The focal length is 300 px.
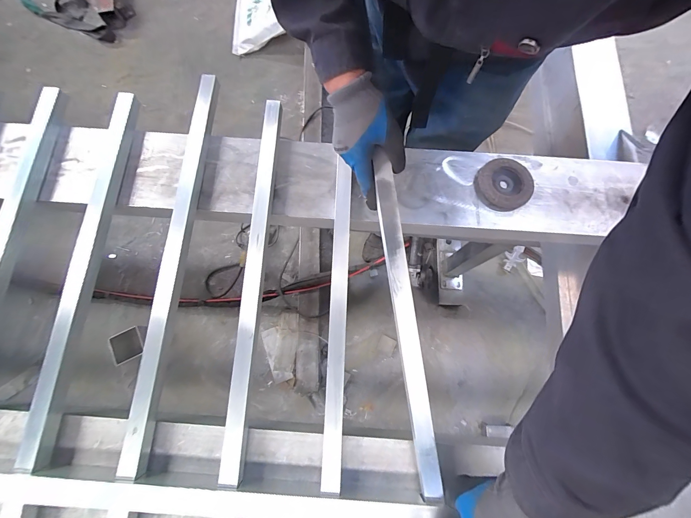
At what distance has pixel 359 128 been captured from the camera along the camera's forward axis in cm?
38.5

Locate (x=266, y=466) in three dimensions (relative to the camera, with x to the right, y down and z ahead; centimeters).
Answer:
(-11.3, 29.9, 43.9)

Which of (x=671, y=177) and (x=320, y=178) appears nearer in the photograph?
(x=671, y=177)

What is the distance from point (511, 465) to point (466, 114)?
1.783 ft

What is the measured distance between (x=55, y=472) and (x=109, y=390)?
0.856 m

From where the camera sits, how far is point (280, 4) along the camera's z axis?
1.228ft

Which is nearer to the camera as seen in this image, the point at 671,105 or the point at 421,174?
the point at 421,174

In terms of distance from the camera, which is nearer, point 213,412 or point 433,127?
point 433,127

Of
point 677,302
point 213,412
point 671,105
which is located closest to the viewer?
point 677,302

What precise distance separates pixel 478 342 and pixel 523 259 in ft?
1.202

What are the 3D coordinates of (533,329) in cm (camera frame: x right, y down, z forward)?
(68.5, 25.6, 110.6)

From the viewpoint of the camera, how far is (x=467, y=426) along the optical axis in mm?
1060

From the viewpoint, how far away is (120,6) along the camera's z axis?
1526mm

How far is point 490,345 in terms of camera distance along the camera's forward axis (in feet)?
3.742

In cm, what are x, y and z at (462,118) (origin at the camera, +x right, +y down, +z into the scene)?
(22.2, -26.5, 57.5)

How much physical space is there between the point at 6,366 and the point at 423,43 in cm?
167.5

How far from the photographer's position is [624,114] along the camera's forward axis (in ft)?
2.144

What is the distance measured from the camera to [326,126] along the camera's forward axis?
1337mm

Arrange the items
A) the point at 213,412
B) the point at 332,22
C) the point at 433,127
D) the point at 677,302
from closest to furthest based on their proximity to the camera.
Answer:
the point at 677,302 → the point at 332,22 → the point at 433,127 → the point at 213,412

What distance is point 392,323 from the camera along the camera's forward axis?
3.776 feet

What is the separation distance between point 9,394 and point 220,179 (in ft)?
4.552

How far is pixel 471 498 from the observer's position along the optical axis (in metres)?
0.347

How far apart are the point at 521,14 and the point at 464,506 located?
47.2 cm
